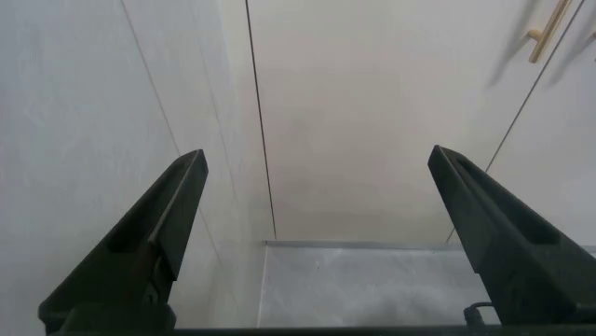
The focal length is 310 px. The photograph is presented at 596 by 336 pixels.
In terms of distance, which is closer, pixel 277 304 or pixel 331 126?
pixel 331 126

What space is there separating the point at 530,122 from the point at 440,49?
0.22 meters

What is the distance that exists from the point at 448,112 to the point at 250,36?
31.7cm

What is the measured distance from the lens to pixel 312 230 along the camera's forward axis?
2.284ft

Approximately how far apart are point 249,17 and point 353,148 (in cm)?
26.4

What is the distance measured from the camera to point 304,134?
1.651 feet

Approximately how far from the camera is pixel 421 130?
1.628 ft

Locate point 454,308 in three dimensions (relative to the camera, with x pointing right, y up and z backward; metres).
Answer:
(0.366, -0.318, -0.696)

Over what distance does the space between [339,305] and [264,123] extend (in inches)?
18.47

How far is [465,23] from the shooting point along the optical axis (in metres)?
0.38

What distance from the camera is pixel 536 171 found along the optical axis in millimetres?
556

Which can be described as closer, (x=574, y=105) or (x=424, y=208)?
(x=574, y=105)

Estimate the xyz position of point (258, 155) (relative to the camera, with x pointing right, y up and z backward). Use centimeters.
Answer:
(-6.7, 2.7, -53.2)

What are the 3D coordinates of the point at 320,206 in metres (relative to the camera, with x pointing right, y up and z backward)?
(0.050, -0.075, -0.641)

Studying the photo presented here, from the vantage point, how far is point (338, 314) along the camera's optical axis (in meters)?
0.69

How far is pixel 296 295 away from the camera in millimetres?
717

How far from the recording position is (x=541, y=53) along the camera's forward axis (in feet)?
1.26

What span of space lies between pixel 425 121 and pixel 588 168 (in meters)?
0.34

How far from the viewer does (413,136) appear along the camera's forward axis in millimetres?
506

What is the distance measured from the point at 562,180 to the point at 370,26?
500mm

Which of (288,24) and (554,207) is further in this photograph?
(554,207)
